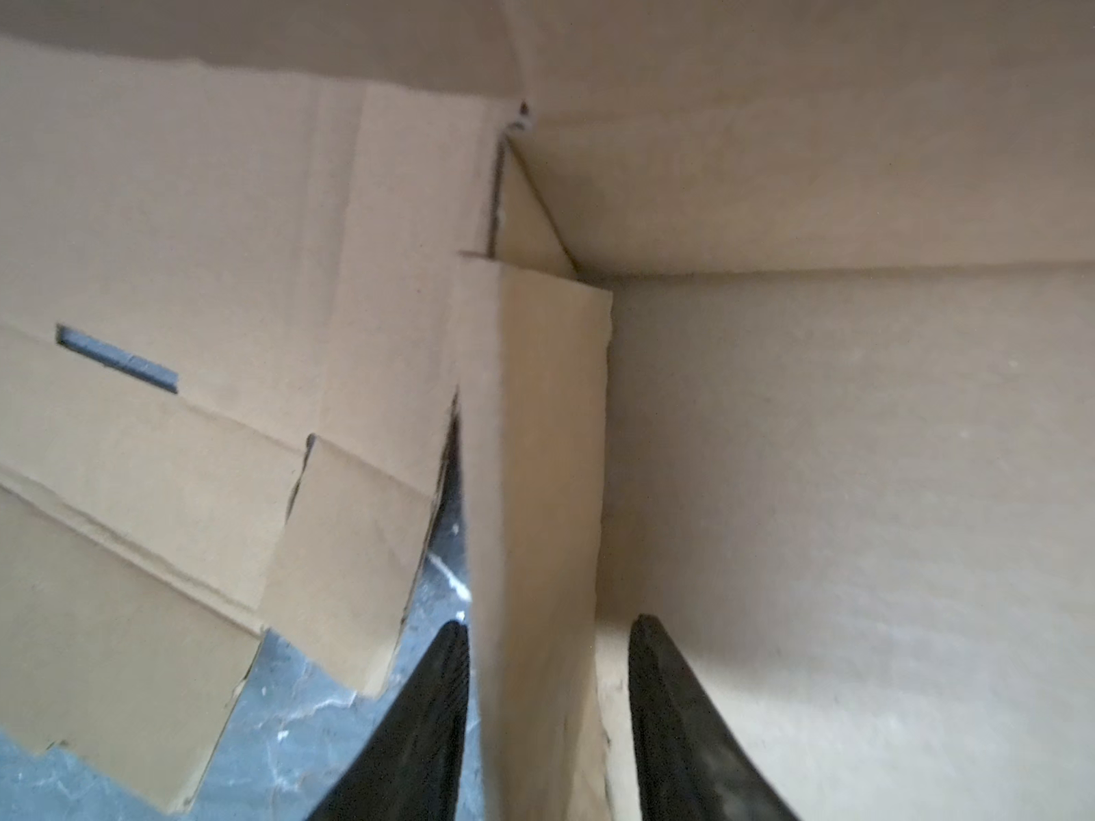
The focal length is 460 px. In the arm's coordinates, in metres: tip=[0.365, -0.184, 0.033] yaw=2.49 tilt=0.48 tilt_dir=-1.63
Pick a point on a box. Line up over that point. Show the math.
Box: at (838, 437)
Spot straight below the gripper: (543, 655)
Offset right in the picture ≈ 0.058 m
Offset up in the picture ≈ 0.041 m
Picture right, in the arm's axes = (cos(yaw), sin(yaw)) = (cos(2.49), sin(2.49)) = (-0.795, 0.606)
Picture up, in the arm's axes = (-sin(yaw), cos(yaw)) = (-0.606, -0.795)
Move = offset right * picture right + offset up * picture up = 0.058 * (-0.795, 0.606) + 0.041 * (-0.606, -0.795) = (-0.071, 0.003) m
Goal = tip + move = (0.365, -0.184) + (-0.071, 0.003) = (0.294, -0.181) m
Length of the move = sqrt((-0.071)^2 + 0.003^2) = 0.071 m
Lined up before the move (within 0.02 m)? 0.071 >= 0.02, so no
